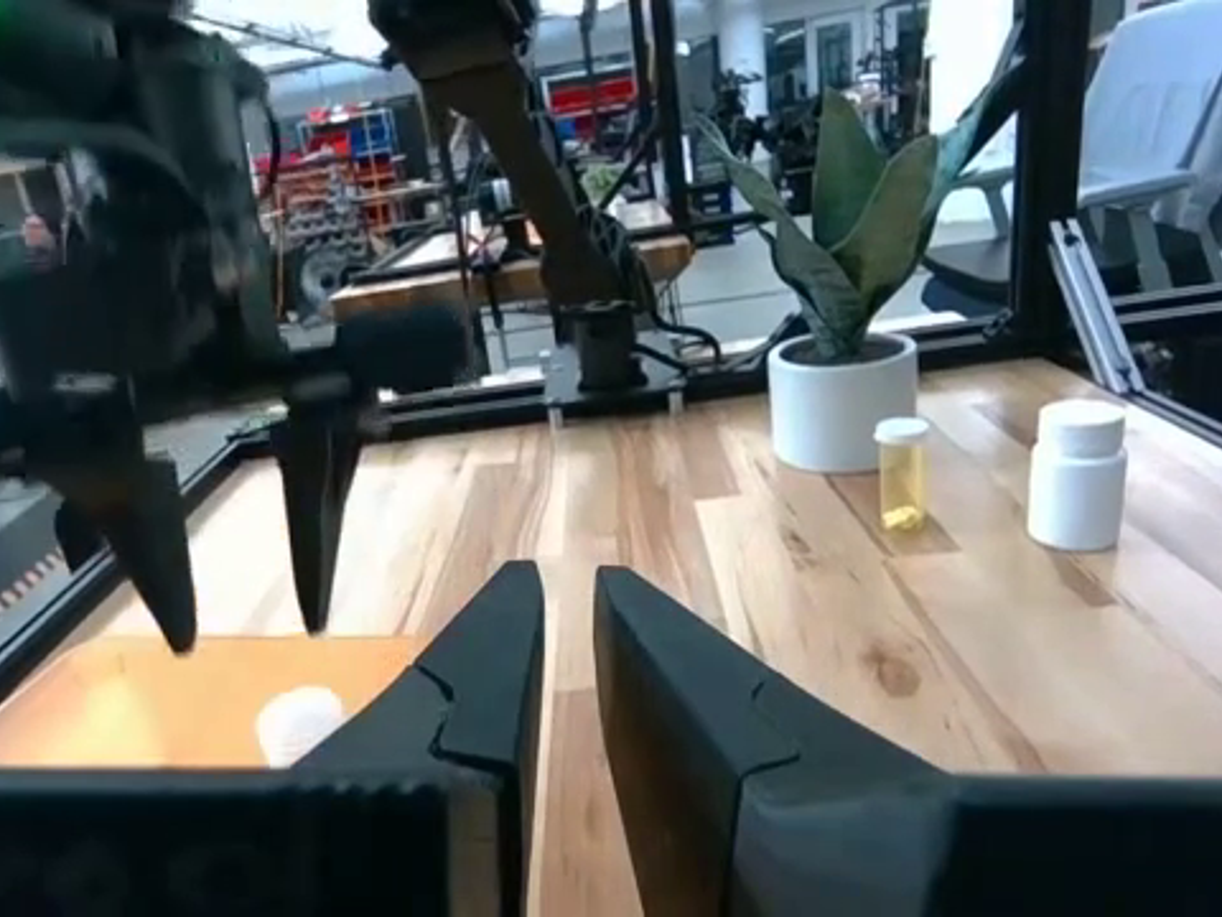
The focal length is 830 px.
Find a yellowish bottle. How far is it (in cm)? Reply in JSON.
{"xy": [905, 431], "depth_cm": 45.3}
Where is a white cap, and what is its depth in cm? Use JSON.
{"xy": [1080, 424], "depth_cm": 40.4}
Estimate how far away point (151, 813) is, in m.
0.035
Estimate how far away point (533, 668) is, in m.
0.084
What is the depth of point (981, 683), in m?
0.353
